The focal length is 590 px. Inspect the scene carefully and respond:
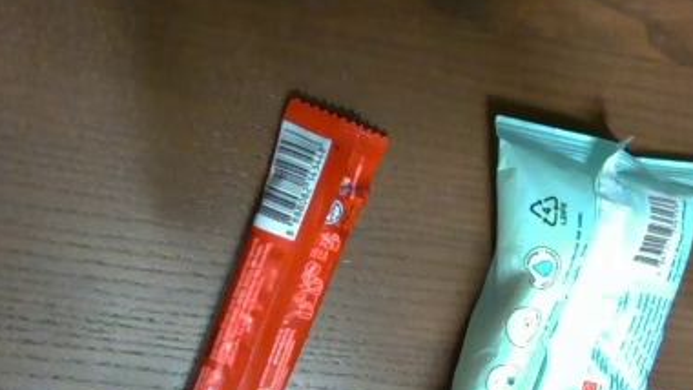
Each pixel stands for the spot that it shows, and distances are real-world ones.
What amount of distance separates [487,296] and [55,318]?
136mm

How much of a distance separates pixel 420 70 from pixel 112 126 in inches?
3.75

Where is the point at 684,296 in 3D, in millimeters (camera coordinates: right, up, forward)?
(130, -39, 219)

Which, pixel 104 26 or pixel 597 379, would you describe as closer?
pixel 104 26

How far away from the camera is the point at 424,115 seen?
192 mm

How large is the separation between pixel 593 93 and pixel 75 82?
16.5 cm

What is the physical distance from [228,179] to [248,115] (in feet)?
0.067

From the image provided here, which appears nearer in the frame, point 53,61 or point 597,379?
point 53,61

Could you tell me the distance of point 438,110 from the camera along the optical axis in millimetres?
193

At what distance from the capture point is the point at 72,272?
180 millimetres

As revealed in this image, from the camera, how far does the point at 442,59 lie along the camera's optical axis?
191 mm

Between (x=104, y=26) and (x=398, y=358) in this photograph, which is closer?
(x=104, y=26)

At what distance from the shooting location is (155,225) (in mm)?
183

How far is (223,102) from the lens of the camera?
181 mm

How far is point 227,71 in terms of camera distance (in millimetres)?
181

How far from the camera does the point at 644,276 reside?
0.624ft

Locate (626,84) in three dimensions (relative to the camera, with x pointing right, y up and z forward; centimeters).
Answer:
(9.7, 3.8, 20.3)

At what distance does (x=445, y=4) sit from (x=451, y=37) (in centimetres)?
1.0

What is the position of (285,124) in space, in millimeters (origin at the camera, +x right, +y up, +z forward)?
(-18, 21, 182)

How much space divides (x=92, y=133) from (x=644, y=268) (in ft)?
0.584

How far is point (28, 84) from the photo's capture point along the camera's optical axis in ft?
0.564
